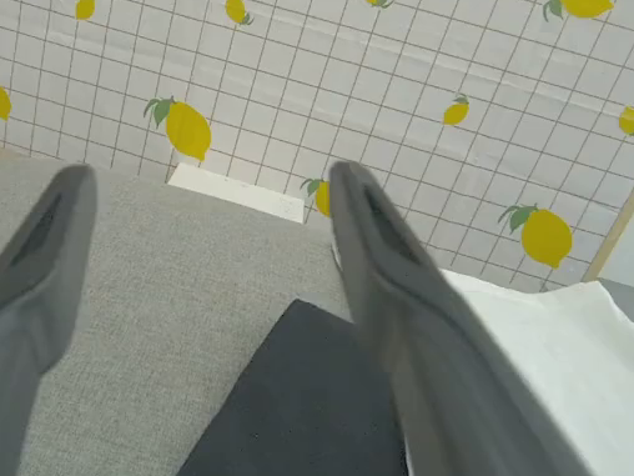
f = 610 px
Input: Camera-to-point at [444, 211] range? (in cm) Just the number.
Output: 105.8
Input: Tell me whether the point at [207, 160] is closer to the camera than the point at [263, 284]. (yes/no)
Output: no
Input: How far is the point at [360, 410] from where the picture was taken? (in cm) Just the number.
Output: 33.6
Input: How far does the point at [207, 160] sit from the point at [563, 247]? (in cm) Just the number.
Output: 58.6
